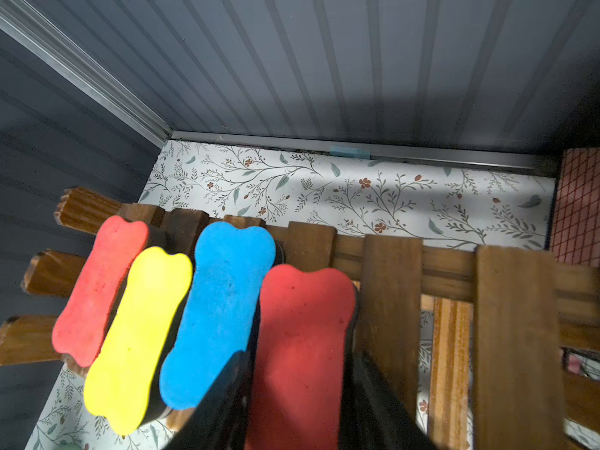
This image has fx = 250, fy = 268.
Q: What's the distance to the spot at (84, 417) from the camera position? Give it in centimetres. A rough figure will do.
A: 46 cm
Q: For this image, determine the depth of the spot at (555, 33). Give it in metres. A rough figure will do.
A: 0.22 m
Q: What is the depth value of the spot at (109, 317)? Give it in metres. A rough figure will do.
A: 0.13 m
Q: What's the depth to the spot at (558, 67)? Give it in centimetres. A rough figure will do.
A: 24 cm
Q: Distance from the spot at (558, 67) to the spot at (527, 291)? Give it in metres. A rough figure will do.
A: 0.29 m
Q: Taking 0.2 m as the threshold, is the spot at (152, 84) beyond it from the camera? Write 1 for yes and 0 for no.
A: 1
